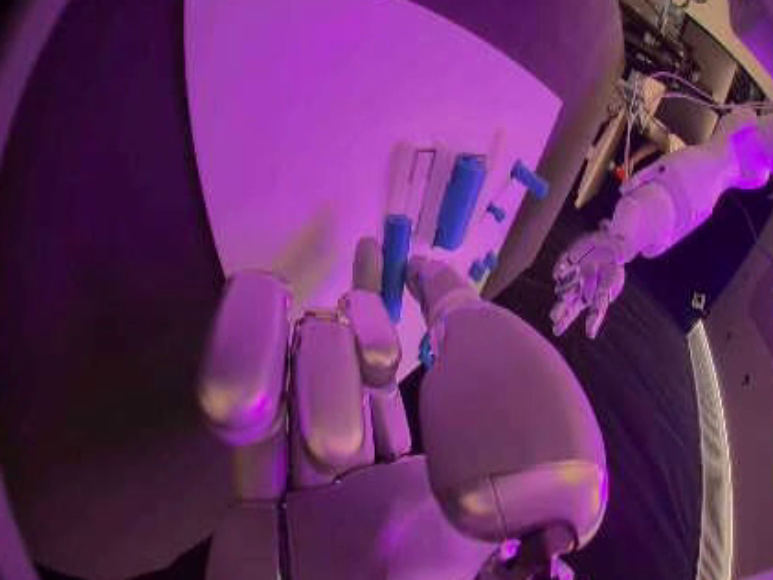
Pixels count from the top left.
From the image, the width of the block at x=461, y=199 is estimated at 1in.
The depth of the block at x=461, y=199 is 7in.
